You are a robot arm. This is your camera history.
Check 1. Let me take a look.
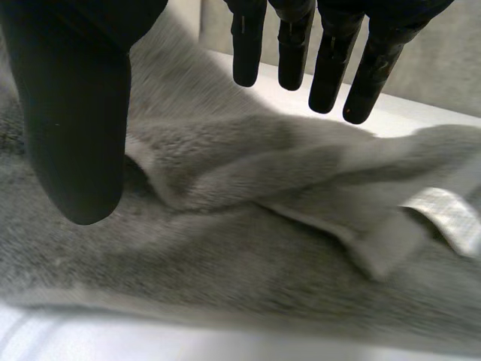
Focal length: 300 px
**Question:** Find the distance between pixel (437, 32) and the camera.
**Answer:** Looks like 51.2cm.

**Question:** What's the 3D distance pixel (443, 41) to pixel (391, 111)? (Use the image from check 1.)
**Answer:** About 15.9cm apart.

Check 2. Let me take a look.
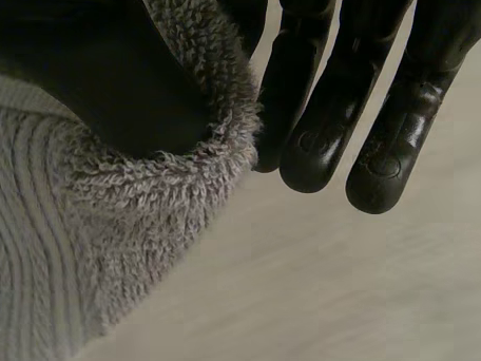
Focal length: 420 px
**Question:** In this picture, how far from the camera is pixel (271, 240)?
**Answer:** 59.3cm.

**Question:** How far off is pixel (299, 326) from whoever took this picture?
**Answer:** The camera is 58.8cm from pixel (299, 326).

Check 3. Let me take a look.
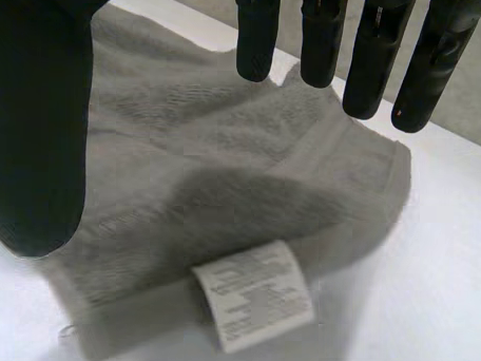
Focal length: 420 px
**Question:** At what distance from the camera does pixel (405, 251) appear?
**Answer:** The depth is 27.4cm.

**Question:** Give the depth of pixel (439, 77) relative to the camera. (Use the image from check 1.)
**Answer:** I'd estimate 52.9cm.

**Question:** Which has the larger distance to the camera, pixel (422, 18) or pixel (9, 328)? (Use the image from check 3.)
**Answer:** It's pixel (422, 18).

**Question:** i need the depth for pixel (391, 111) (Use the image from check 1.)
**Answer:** About 49.8cm from the camera.

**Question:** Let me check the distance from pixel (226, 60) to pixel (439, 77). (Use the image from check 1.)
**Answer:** They're about 46.2cm apart.

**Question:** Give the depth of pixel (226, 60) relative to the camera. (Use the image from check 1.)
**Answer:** It's 74.4cm away.

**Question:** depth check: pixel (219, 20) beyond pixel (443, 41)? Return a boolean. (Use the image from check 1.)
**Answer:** True

